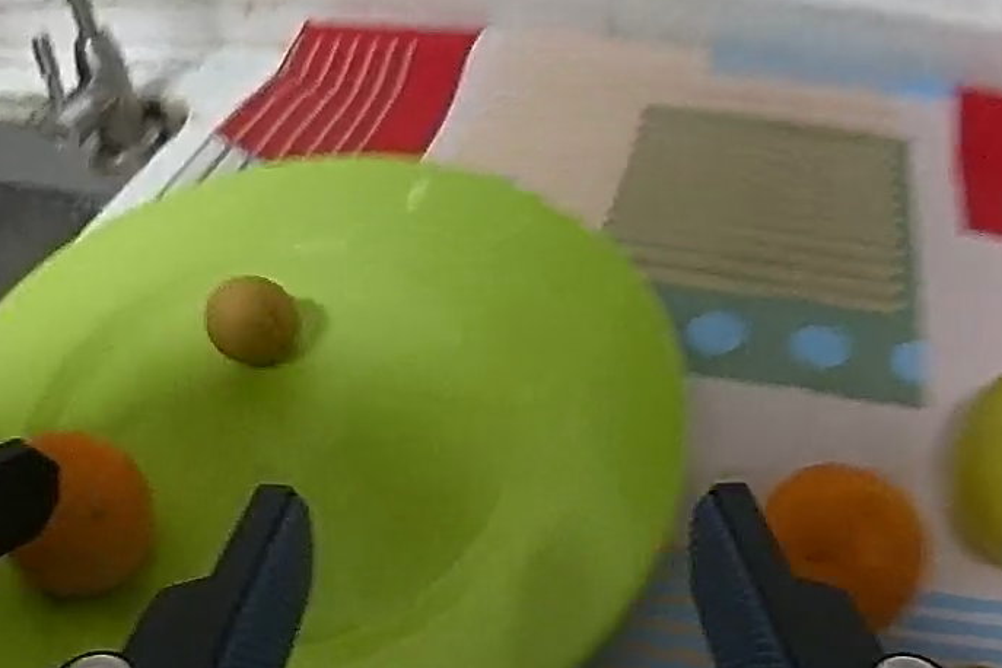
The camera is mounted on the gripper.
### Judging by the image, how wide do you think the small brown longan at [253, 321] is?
2.8 centimetres.

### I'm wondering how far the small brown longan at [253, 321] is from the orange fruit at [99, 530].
8.3 centimetres.

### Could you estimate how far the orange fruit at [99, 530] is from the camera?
18.9 centimetres.

